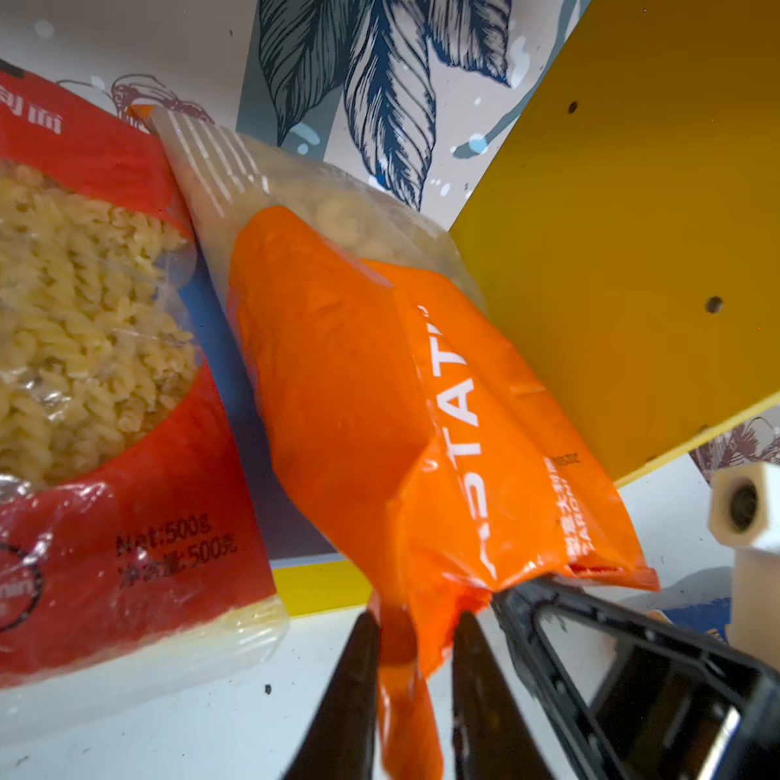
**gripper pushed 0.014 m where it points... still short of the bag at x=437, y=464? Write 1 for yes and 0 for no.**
1

